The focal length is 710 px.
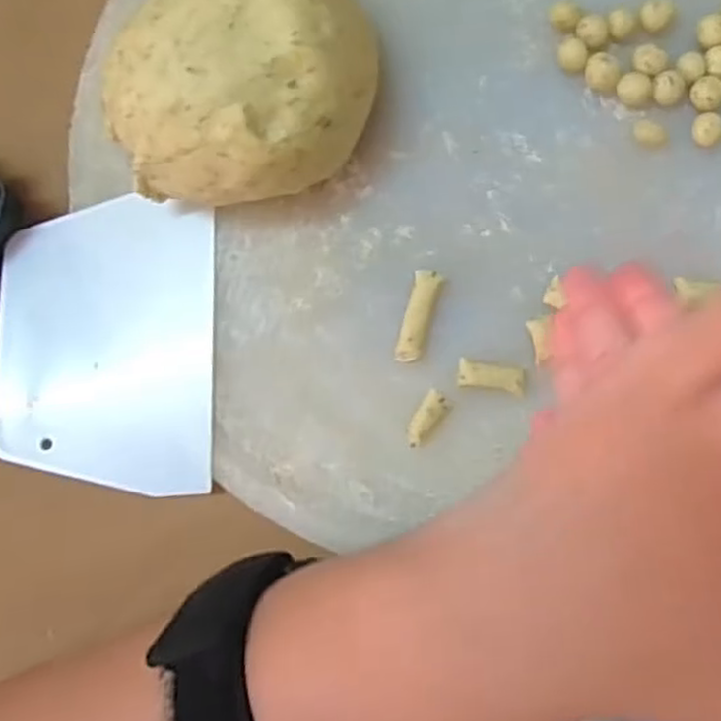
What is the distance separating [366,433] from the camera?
28.3 centimetres

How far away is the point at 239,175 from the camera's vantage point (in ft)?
0.828

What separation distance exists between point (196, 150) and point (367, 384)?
0.348ft

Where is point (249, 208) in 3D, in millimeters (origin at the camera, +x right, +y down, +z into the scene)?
(-43, -65, 301)

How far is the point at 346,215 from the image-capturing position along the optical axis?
29.2 centimetres

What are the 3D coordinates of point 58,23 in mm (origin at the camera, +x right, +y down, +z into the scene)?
(-135, -157, 337)

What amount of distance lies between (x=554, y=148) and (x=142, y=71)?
15.6cm

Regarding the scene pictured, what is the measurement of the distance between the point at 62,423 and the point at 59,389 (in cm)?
1.3

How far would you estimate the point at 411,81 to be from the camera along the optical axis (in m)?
0.290

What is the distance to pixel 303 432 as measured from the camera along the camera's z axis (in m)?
0.289

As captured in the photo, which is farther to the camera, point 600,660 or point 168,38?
point 168,38

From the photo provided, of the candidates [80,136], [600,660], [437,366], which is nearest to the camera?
[600,660]

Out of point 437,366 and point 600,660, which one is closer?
point 600,660

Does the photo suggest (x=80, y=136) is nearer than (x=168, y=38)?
No

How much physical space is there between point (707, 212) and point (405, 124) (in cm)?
13.0

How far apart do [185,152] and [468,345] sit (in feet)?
0.407

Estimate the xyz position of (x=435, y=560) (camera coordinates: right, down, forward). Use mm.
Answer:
(19, 44, 168)

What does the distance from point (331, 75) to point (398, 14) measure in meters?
0.072

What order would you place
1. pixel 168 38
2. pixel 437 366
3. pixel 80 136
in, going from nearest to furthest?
pixel 168 38
pixel 437 366
pixel 80 136

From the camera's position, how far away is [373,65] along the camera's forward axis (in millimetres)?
276

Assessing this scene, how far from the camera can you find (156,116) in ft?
0.812

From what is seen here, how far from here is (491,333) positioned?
0.908 ft

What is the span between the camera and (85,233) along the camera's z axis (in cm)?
31.1
